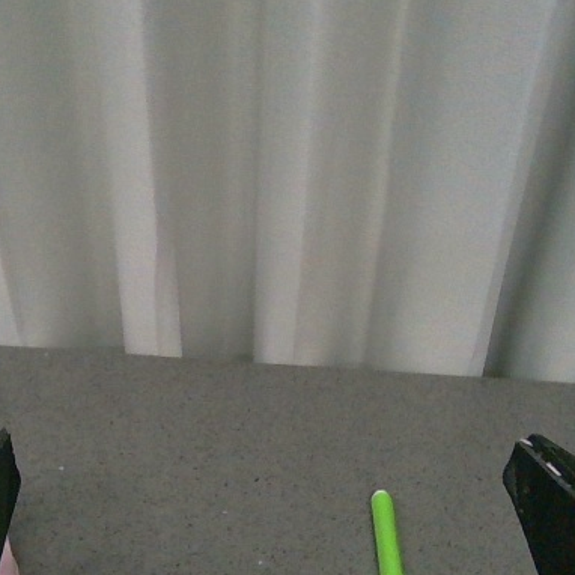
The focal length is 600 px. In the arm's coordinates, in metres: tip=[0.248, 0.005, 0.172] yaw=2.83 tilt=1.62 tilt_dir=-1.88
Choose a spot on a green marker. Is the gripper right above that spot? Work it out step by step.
Green marker: pixel (390, 572)
Spot straight below the gripper: below the picture
Gap right in the picture ≈ 0.109 m
Gap up in the picture ≈ 0.199 m
Picture right, in the arm's axes = (cos(yaw), sin(yaw)) = (cos(2.83), sin(2.83)) = (-0.952, 0.307)
Picture up, in the arm's axes = (-sin(yaw), cos(yaw)) = (-0.307, -0.952)
Move = gap right × picture right + gap up × picture up = 0.109 × (-0.952, 0.307) + 0.199 × (-0.307, -0.952) = (-0.165, -0.156) m
Goal = tip + move = (0.248, 0.005) + (-0.165, -0.156) = (0.083, -0.151) m
Length of the move = √((-0.165)² + (-0.156)²) = 0.227 m
Lined up (within 0.02 m)? 0.227 ≥ 0.02, so no
